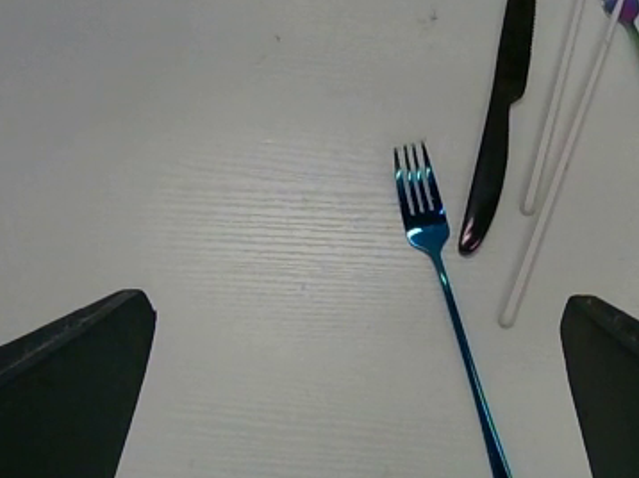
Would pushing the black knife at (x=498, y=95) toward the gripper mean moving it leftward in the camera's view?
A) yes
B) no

A)

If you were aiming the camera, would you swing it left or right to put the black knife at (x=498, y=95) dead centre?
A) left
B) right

B)

